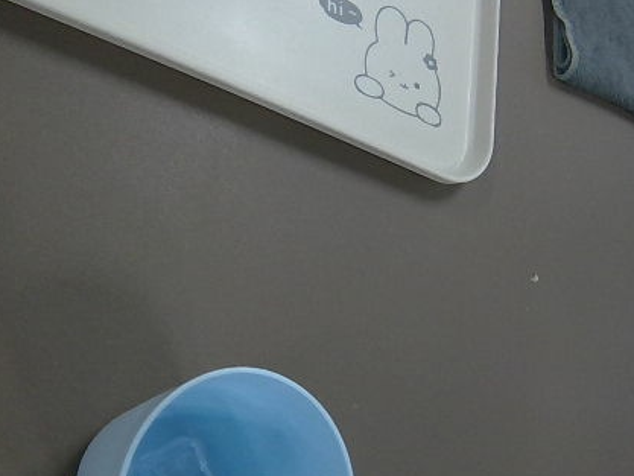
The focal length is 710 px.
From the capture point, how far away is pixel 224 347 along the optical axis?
0.298 metres

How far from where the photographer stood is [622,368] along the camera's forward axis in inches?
17.35

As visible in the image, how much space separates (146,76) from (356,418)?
181 millimetres

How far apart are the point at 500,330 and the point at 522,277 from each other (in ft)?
0.123

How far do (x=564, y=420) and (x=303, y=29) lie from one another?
257 millimetres

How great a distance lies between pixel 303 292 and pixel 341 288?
0.86 inches

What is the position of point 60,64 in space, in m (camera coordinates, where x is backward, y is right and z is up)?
(-0.284, -0.105, 0.071)

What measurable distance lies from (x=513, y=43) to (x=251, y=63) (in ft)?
0.650

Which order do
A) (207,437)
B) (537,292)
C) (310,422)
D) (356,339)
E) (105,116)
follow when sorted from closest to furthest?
1. (310,422)
2. (207,437)
3. (105,116)
4. (356,339)
5. (537,292)

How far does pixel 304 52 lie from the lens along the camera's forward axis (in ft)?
1.167

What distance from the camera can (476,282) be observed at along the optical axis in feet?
1.275

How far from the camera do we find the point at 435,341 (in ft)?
1.193

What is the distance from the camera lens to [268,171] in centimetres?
33.0

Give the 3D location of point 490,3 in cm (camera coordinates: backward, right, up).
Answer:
(-43.9, 10.6, 14.4)

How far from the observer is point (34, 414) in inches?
9.90

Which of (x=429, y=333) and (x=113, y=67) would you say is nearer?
(x=113, y=67)

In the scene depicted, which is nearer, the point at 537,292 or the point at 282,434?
the point at 282,434

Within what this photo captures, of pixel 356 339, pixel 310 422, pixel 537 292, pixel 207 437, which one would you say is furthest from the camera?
pixel 537 292

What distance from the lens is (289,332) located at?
31.7 centimetres

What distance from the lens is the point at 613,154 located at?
0.486 metres

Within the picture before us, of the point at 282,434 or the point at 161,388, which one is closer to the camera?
the point at 282,434

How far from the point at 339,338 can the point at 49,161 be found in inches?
5.93

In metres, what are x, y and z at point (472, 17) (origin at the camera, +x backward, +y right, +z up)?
(-0.434, 0.094, 0.134)
